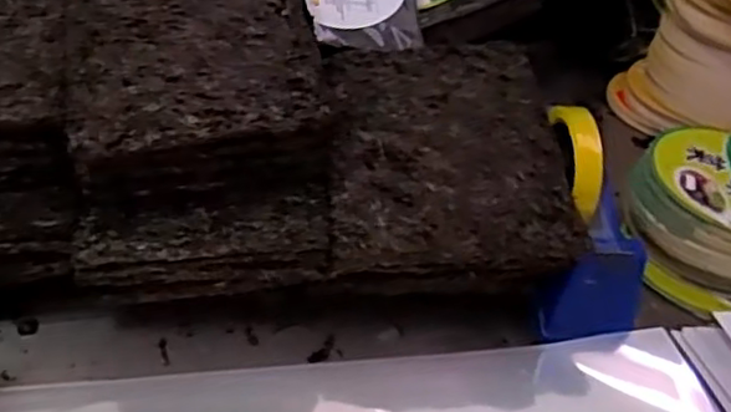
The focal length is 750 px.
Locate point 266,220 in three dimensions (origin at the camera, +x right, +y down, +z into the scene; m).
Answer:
(-0.072, 0.010, 0.533)

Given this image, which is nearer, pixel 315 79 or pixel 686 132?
pixel 315 79

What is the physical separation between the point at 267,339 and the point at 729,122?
1.740 feet

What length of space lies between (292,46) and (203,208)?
136mm

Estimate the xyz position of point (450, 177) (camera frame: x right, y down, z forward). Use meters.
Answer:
(0.062, -0.023, 0.574)

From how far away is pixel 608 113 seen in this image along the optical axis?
92.0cm

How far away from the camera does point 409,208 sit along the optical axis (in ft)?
1.831

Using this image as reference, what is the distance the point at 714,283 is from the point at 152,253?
0.480 meters

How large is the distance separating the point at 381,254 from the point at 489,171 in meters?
0.113

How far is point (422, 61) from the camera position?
632 mm

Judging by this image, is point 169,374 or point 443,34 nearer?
point 169,374

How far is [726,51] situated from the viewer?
0.759 meters

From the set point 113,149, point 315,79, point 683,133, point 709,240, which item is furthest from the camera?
point 683,133

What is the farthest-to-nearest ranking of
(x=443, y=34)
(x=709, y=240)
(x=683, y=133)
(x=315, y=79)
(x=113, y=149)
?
(x=443, y=34), (x=683, y=133), (x=709, y=240), (x=315, y=79), (x=113, y=149)

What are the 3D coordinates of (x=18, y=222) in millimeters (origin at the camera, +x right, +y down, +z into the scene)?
(-249, 12, 513)

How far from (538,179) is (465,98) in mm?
90

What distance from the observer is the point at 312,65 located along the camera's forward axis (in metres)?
0.530

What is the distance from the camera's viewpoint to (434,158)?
1.910 ft

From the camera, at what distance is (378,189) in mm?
562

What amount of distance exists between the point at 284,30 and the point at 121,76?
0.418 ft

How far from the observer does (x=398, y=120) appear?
60.2 cm

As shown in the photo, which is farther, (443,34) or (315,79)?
(443,34)

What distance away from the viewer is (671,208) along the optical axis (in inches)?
25.55
